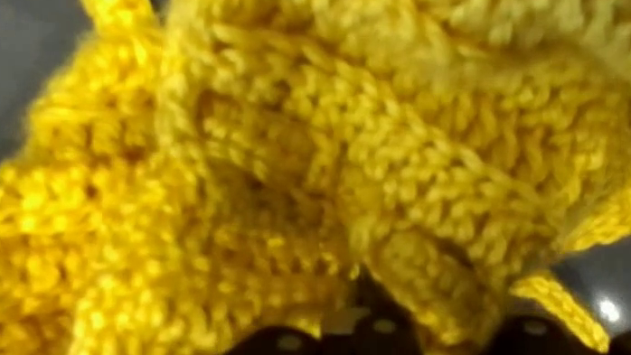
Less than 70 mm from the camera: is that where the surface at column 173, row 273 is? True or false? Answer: false
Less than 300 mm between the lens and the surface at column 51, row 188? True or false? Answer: true
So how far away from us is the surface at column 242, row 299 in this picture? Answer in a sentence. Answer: The estimated depth of the surface at column 242, row 299 from the camera is 139 mm.
